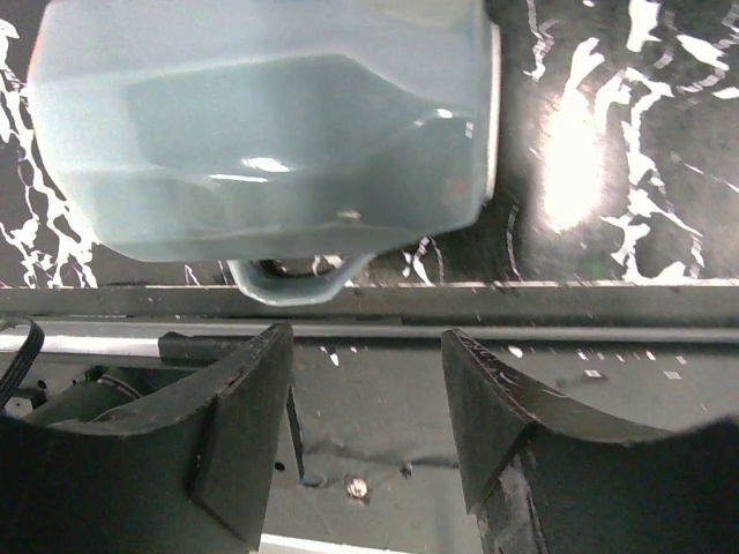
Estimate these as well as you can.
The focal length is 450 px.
Between the spot at pixel (194, 215) and the spot at pixel (521, 350), the one closer to the camera is the spot at pixel (194, 215).
In terms of distance to the camera, between the spot at pixel (293, 139) and the spot at pixel (433, 487) the larger belongs to the spot at pixel (433, 487).
When the spot at pixel (0, 242) and the spot at pixel (337, 157) are compared by distance to the camera, the closer is the spot at pixel (337, 157).
The z-distance from the camera to the spot at pixel (12, 361) is 25.8 centimetres.
